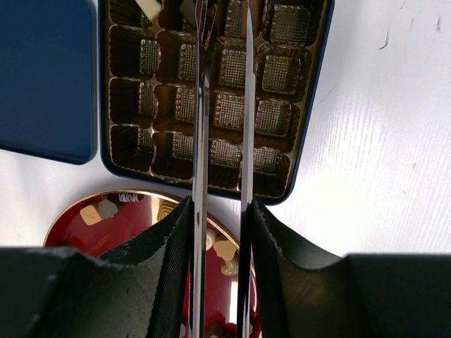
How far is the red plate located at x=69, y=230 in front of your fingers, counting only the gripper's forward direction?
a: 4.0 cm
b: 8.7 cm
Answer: b
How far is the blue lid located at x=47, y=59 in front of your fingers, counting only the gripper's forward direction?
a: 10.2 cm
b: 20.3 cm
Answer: b
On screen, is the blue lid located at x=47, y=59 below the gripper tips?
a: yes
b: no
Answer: b
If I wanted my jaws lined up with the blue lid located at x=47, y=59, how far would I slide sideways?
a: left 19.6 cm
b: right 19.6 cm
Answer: a
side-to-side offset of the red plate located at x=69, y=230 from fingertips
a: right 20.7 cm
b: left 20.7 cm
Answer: b
